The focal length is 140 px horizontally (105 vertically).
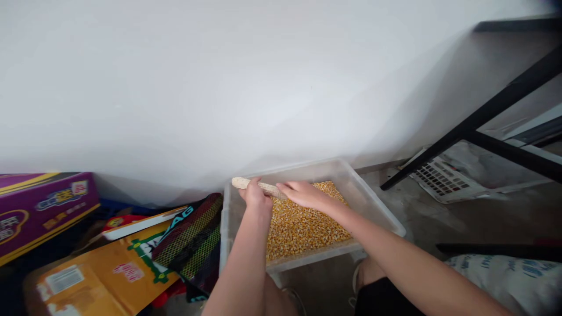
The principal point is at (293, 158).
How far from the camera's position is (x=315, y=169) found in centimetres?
63.5

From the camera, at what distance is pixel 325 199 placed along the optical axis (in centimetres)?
28.5

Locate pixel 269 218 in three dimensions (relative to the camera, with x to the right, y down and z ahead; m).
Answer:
(-0.049, 0.166, 0.288)

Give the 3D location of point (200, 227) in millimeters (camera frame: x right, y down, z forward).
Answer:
(-310, 305, 463)

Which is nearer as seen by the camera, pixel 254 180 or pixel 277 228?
pixel 254 180

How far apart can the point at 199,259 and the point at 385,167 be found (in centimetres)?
100.9

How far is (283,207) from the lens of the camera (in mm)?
633

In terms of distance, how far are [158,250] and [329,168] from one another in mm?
675

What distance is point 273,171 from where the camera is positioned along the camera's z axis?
0.546 meters

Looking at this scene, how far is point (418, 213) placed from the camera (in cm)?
69.3

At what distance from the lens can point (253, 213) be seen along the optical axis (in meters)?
0.280

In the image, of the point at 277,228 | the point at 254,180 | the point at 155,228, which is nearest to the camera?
the point at 254,180

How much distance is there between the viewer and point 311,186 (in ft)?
1.064

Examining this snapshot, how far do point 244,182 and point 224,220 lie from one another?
210 millimetres

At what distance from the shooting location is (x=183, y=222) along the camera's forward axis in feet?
1.487

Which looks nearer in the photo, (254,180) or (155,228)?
(254,180)

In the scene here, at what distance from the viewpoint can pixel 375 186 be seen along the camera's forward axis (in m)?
0.813

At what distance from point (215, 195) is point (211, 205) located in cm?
5.1

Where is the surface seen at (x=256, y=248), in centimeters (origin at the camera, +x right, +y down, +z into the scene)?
(-6.4, 21.0, 24.2)

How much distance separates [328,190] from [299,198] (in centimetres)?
48.1

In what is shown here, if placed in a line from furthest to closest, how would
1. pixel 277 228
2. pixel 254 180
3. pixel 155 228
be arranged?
pixel 277 228
pixel 155 228
pixel 254 180

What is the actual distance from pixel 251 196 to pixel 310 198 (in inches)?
5.16
